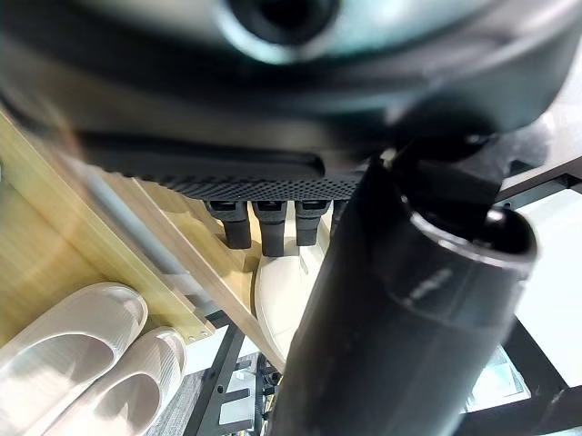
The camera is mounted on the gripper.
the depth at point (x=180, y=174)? 6.6cm from the camera.
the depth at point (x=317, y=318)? 7.5cm from the camera.
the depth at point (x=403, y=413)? 6.6cm from the camera.
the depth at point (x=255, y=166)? 6.5cm from the camera.
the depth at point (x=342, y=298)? 6.7cm from the camera.
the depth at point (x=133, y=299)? 34.6cm from the camera.
